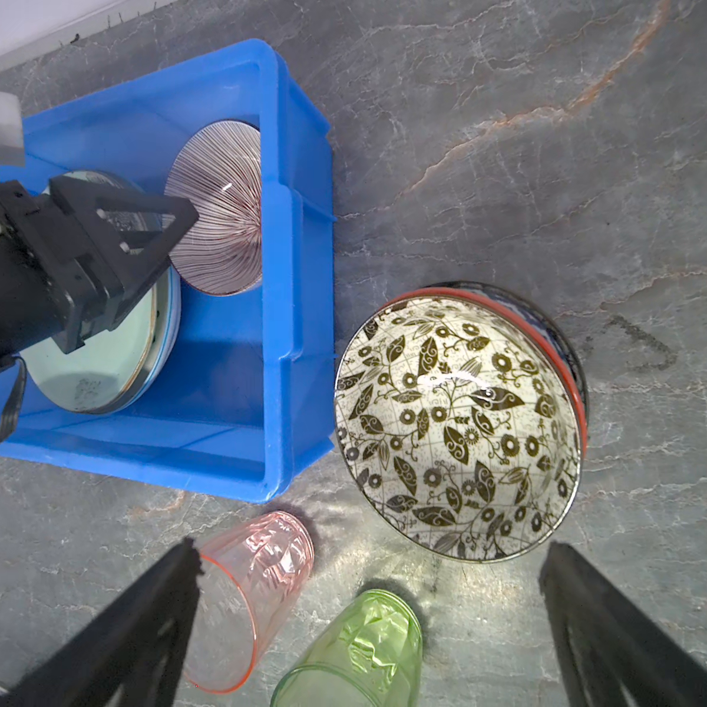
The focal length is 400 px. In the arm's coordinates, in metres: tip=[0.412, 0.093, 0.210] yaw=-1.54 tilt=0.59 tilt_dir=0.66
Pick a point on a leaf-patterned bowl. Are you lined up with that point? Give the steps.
Leaf-patterned bowl: at (459, 433)
Spot straight below the gripper: (457, 434)
Gap right in the picture ≈ 0.002 m
Gap up in the picture ≈ 0.001 m
Picture right, in the arm's axes = (cos(yaw), sin(yaw)) = (cos(-1.54), sin(-1.54)) = (0.031, -1.000)
Picture up, in the arm's axes = (-sin(yaw), cos(yaw)) = (1.000, 0.031)
Move = gap right × picture right + gap up × picture up = 0.002 × (0.031, -1.000) + 0.001 × (1.000, 0.031) = (0.001, -0.002) m
Goal = tip + move = (0.412, 0.093) + (0.001, -0.002) = (0.413, 0.091) m
Distance to move = √(0.001² + (-0.002)²) = 0.002 m
Lined up (within 0.02 m)? 0.002 < 0.02, so yes
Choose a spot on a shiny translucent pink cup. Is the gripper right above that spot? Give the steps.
Shiny translucent pink cup: at (259, 558)
Spot straight below the gripper: (457, 434)
Gap right in the picture ≈ -0.133 m
Gap up in the picture ≈ -0.088 m
Picture right, in the arm's axes = (cos(yaw), sin(yaw)) = (cos(-1.54), sin(-1.54)) = (0.031, -1.000)
Picture up, in the arm's axes = (-sin(yaw), cos(yaw)) = (1.000, 0.031)
Move = gap right × picture right + gap up × picture up = -0.133 × (0.031, -1.000) + (-0.088) × (1.000, 0.031) = (-0.092, 0.130) m
Goal = tip + move = (0.412, 0.093) + (-0.092, 0.130) = (0.320, 0.223) m
Distance to move = √((-0.092)² + 0.130²) = 0.159 m
Lined up (within 0.02 m)? 0.159 ≥ 0.02, so no
